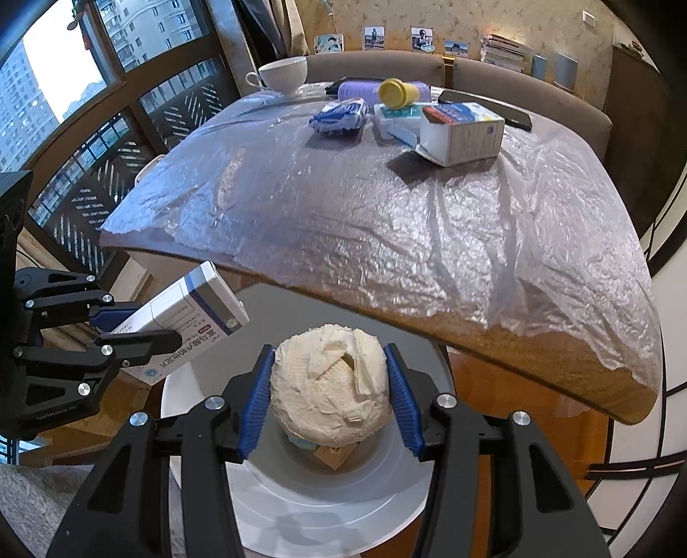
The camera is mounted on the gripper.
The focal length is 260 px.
Euclidean the surface at (359,159)–the surface at (213,292): 0.200 metres
depth of the surface at (486,153): 0.217 metres
the surface at (213,292) distance from lens: 0.132 metres
the surface at (508,169) to the surface at (463,171) dist: 0.060 metres
depth at the surface at (508,169): 0.215 metres
range to the surface at (463,171): 0.220 metres
